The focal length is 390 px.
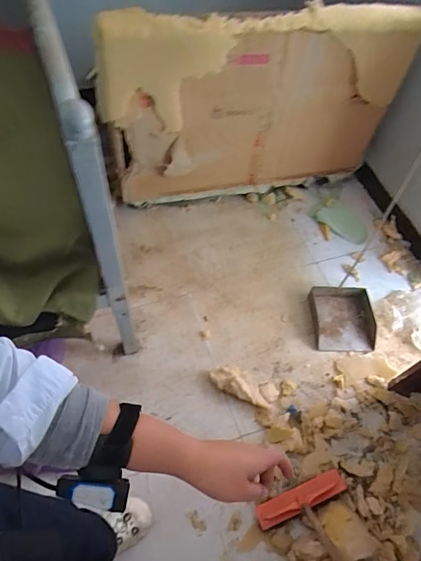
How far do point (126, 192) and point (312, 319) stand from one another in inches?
34.65

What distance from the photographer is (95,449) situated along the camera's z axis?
0.353 metres

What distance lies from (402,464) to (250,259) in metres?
0.890

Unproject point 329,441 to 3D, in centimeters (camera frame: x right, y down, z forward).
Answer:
(37.7, 50.9, 119.1)

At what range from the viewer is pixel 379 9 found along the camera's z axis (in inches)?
55.28

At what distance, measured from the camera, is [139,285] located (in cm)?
151.5

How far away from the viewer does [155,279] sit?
151.5 cm

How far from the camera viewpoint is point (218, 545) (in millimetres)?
1047

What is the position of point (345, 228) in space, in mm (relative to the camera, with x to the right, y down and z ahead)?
(588, -225, 1715)

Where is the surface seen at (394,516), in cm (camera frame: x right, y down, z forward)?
(54.2, 69.5, 109.0)

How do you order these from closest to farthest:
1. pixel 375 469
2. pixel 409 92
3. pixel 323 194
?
pixel 375 469
pixel 409 92
pixel 323 194

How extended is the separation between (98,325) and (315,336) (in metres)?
0.791

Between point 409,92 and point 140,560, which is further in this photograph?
point 409,92

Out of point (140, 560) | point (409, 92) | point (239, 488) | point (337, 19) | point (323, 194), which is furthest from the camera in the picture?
point (323, 194)

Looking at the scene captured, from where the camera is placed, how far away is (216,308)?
4.791 feet

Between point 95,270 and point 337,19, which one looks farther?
point 337,19

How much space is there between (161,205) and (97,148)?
3.211ft

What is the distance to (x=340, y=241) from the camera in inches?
66.35

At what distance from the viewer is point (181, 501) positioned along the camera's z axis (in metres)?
1.097

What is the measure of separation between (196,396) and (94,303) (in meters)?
0.510

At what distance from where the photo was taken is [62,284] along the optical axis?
1.038m

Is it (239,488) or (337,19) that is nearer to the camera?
(239,488)

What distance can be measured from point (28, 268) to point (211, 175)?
861 millimetres
